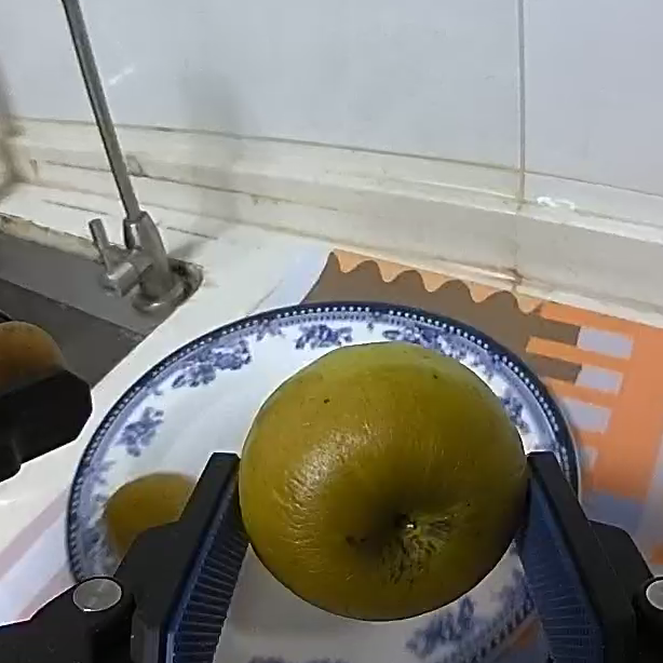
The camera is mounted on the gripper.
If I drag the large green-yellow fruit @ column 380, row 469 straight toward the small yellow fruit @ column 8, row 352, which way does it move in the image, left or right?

left

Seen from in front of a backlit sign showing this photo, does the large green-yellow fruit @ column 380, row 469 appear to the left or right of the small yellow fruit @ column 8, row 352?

right

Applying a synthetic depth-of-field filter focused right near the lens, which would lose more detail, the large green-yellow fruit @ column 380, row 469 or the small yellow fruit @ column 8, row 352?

the small yellow fruit

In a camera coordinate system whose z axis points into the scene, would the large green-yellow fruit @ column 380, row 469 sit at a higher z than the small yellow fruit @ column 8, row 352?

no

